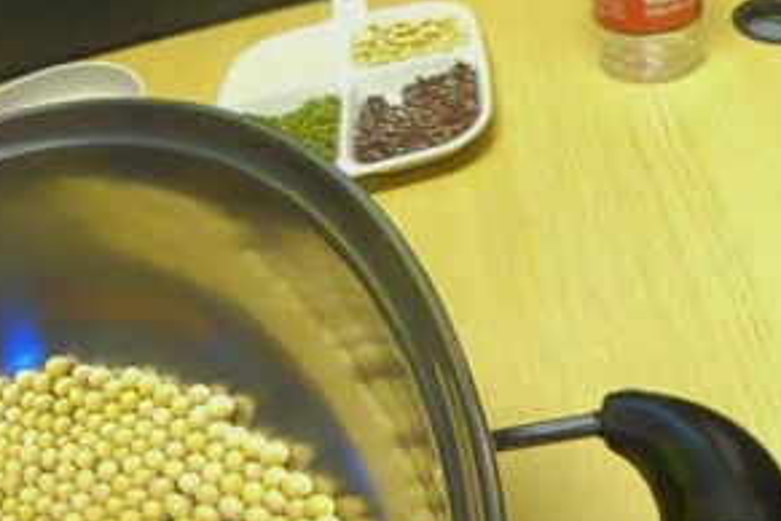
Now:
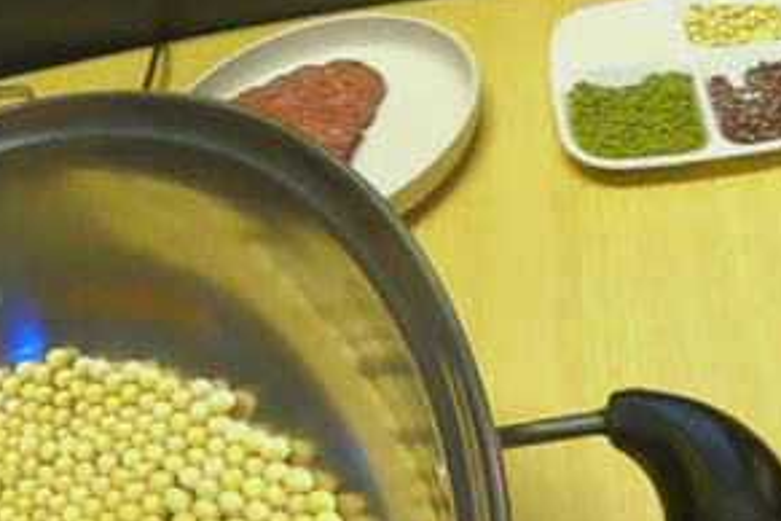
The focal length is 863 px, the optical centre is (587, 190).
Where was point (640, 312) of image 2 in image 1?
hidden
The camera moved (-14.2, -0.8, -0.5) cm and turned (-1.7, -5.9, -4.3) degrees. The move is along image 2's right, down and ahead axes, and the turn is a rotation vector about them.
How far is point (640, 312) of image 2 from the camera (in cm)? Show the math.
Same point in image 1: hidden, so can't triangulate
Depth by eye ≈ 37.5 cm
